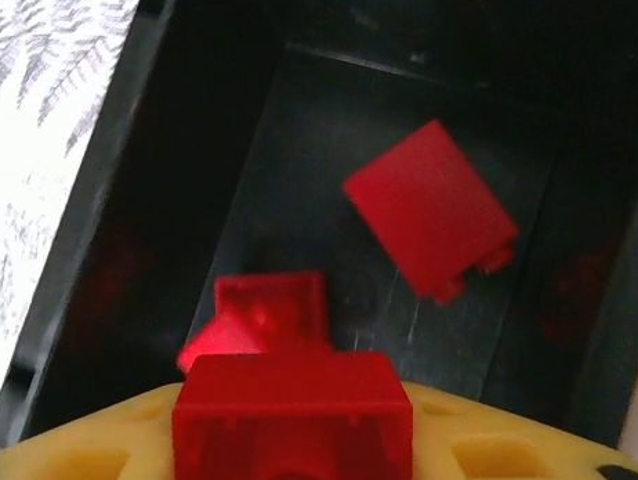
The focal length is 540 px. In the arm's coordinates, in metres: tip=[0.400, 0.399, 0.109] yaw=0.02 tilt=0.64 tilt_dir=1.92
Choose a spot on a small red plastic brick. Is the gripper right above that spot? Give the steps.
Small red plastic brick: pixel (293, 418)
Spot straight below the gripper: (291, 408)
Offset right in the picture: about 0.006 m
Offset up in the picture: about 0.004 m
Picture right, in the arm's axes = (cos(yaw), sin(yaw)) = (cos(0.02), sin(0.02)) = (1.000, 0.020)
Picture up, in the arm's axes = (-sin(yaw), cos(yaw)) = (-0.020, 1.000)
Move = offset right * picture right + offset up * picture up = 0.006 * (1.000, 0.020) + 0.004 * (-0.020, 1.000) = (0.006, 0.004) m
Goal = tip + move = (0.400, 0.399) + (0.006, 0.004) = (0.406, 0.403) m
Distance to move = sqrt(0.006^2 + 0.004^2) = 0.007 m
Lined up (within 0.02 m)? 0.007 < 0.02, so yes
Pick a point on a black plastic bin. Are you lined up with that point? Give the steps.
Black plastic bin: pixel (136, 190)
Spot straight below the gripper: (291, 408)
Offset right in the picture: about -0.043 m
Offset up in the picture: about 0.045 m
Picture right, in the arm's axes = (cos(yaw), sin(yaw)) = (cos(0.02), sin(0.02)) = (1.000, 0.020)
Picture up, in the arm's axes = (-sin(yaw), cos(yaw)) = (-0.020, 1.000)
Move = offset right * picture right + offset up * picture up = -0.043 * (1.000, 0.020) + 0.045 * (-0.020, 1.000) = (-0.044, 0.044) m
Goal = tip + move = (0.400, 0.399) + (-0.044, 0.044) = (0.356, 0.443) m
Distance to move = sqrt((-0.044)^2 + 0.044^2) = 0.062 m
Lined up (within 0.02 m)? 0.062 >= 0.02, so no
